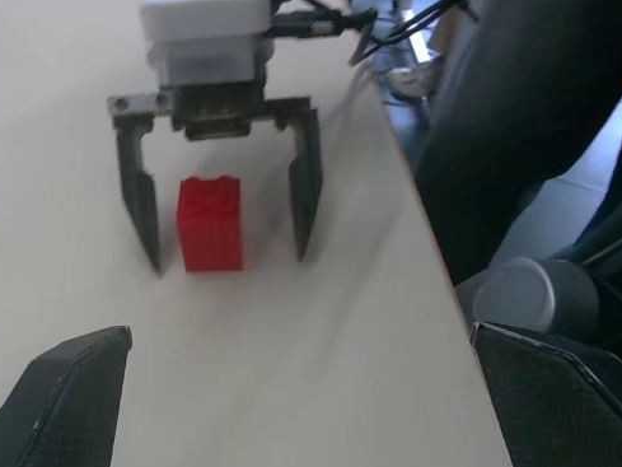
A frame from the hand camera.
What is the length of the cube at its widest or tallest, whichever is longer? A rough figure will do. Somewhere around 5 cm.
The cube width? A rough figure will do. Best guess: 3 cm.
